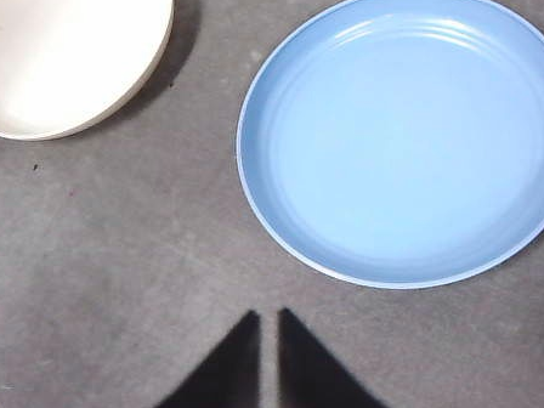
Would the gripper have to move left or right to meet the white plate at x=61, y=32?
Left.

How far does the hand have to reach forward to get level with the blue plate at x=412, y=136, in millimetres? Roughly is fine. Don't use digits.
Two hundred thirty millimetres.

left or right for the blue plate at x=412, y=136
Right.

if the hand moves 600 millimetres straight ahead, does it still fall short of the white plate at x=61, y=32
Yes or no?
No.

